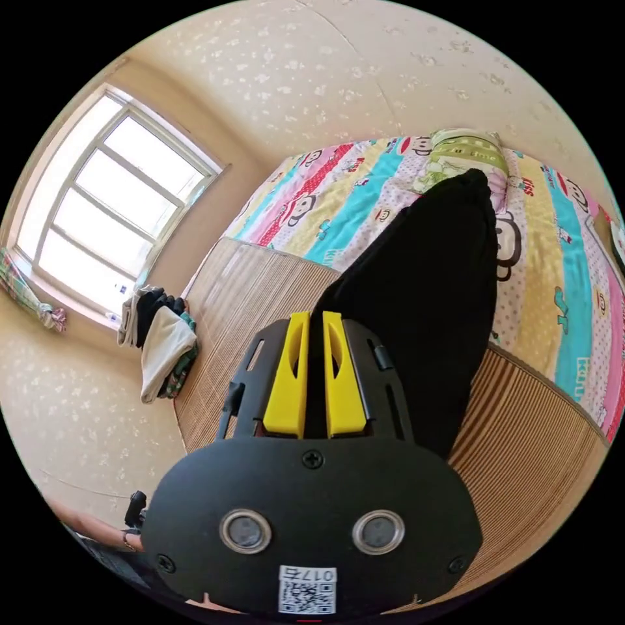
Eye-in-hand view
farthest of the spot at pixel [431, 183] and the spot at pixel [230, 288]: spot at pixel [230, 288]
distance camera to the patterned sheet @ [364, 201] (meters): 0.44
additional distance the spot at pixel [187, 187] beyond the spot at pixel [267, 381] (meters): 1.02
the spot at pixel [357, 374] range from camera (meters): 0.08
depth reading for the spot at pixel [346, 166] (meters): 0.55
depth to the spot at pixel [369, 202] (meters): 0.43
